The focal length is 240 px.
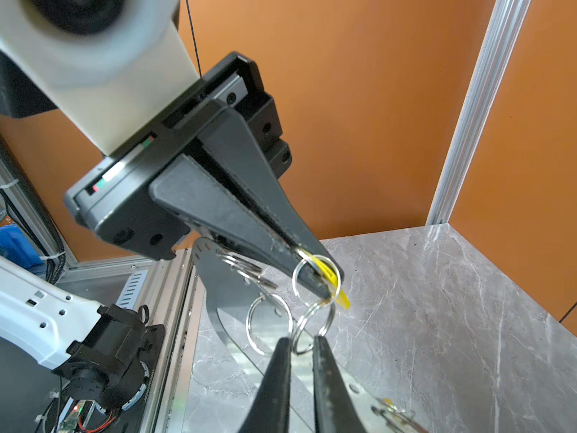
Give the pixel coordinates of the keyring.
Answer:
(268, 325)

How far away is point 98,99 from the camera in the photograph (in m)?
0.085

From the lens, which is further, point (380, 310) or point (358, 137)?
point (358, 137)

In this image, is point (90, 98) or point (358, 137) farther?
point (358, 137)

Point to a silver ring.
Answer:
(314, 276)

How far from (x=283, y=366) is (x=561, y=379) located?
58.1 cm

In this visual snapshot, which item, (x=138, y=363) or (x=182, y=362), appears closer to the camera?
(x=138, y=363)

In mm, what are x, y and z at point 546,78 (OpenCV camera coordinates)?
(493, -245, 427)

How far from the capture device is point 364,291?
535mm

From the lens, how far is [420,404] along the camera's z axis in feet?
1.205

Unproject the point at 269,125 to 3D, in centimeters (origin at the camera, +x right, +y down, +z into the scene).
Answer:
(-1.1, -5.0, 14.2)

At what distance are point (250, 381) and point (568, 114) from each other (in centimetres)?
70.5

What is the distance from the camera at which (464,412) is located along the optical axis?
356 mm

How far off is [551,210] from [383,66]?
0.430 meters

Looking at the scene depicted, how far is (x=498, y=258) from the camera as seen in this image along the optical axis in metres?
0.568

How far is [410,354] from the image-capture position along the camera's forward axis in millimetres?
426

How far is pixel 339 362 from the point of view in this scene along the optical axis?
1.385 ft

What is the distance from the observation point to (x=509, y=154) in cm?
51.2

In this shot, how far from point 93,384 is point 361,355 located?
1.266 ft
